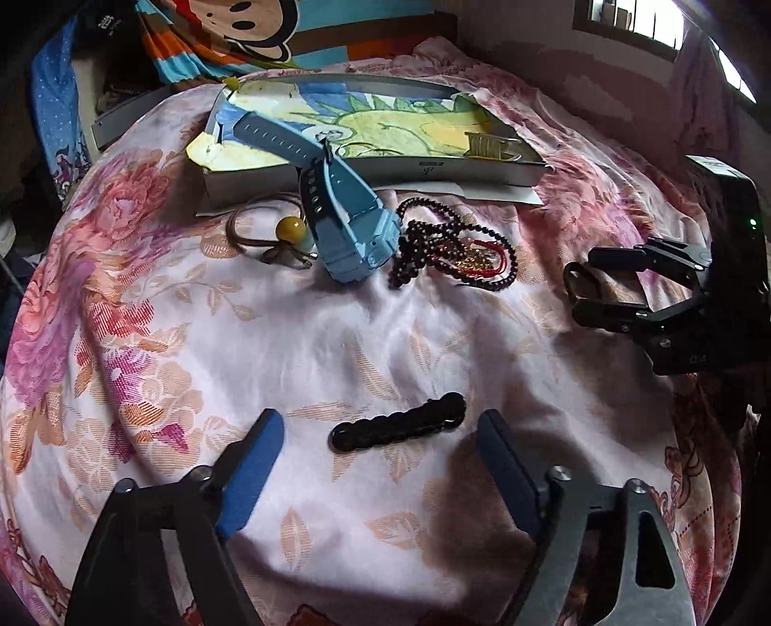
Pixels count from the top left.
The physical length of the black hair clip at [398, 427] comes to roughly 5.9 centimeters.
